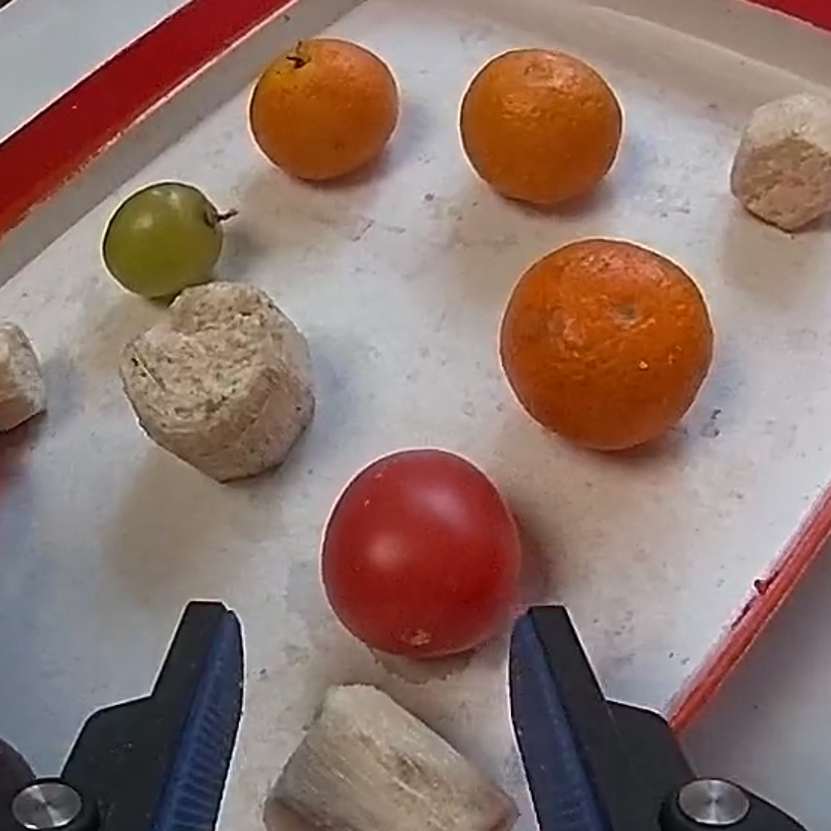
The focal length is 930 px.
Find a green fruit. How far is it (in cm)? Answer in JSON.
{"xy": [163, 242], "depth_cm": 20.1}
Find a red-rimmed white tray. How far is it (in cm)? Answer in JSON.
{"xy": [672, 547], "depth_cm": 15.1}
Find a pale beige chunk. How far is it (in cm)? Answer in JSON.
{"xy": [380, 804], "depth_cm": 11.2}
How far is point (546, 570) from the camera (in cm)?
15.5
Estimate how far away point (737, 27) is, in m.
0.21
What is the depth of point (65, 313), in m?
0.22
